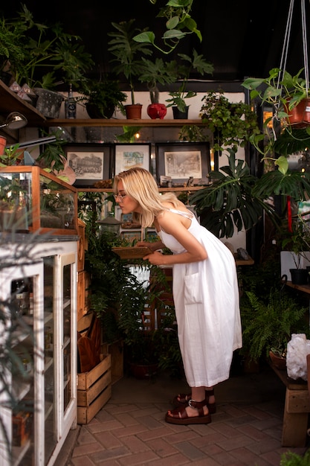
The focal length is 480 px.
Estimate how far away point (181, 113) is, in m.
4.648
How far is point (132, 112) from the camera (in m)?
4.582
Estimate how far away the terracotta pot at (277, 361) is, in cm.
310.7
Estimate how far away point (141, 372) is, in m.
4.125
